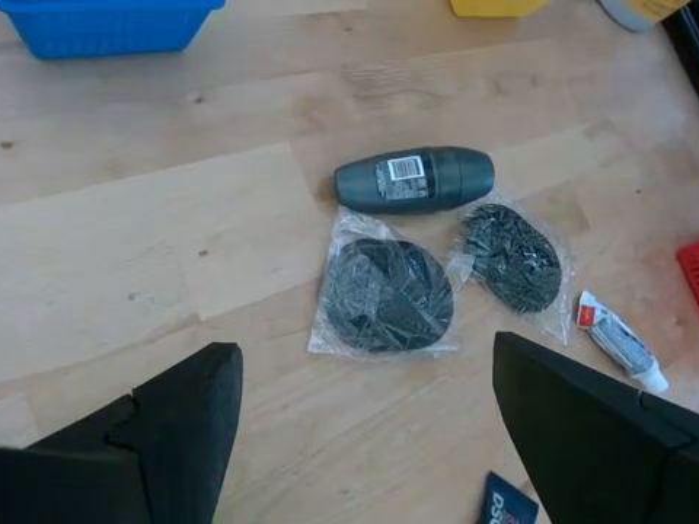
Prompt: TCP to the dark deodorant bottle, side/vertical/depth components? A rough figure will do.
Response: Roughly 2 in right, 0 in up and 9 in forward.

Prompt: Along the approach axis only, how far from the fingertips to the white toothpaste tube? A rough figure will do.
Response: 9 in.

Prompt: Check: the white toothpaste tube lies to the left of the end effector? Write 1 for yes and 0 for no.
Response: 0

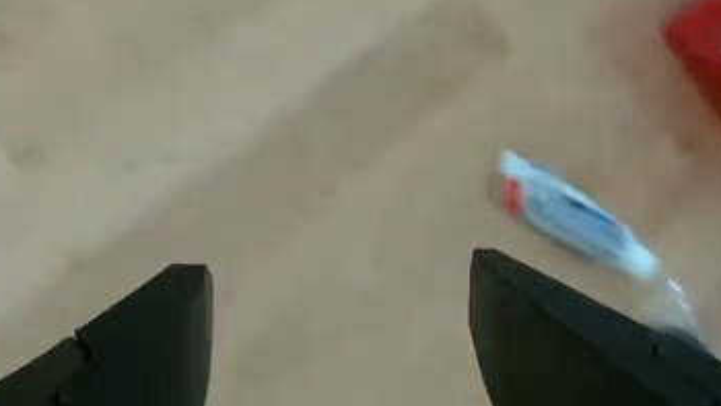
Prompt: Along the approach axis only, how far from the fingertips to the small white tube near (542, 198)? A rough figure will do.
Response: 9 in.

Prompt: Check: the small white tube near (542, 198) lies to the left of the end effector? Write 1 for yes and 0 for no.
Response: 0

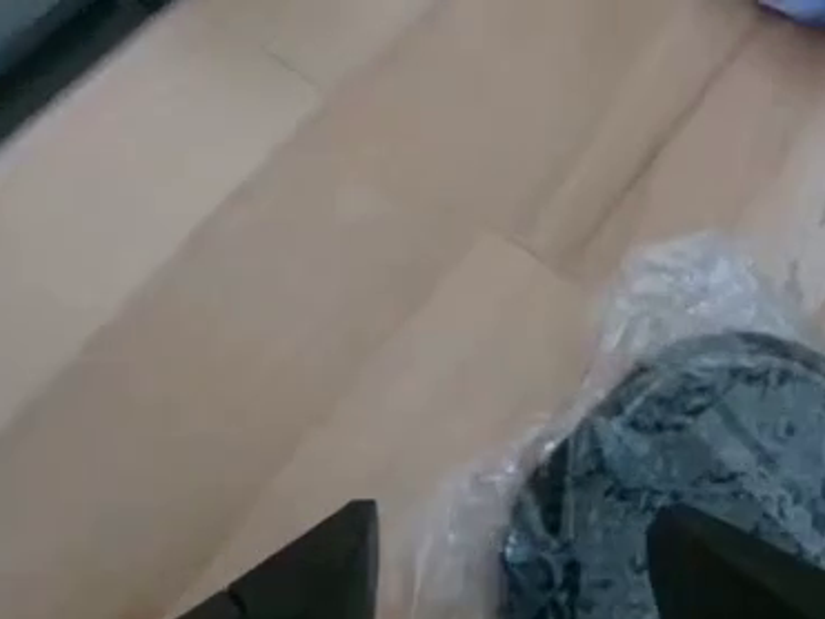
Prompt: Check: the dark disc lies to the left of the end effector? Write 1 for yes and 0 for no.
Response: 0

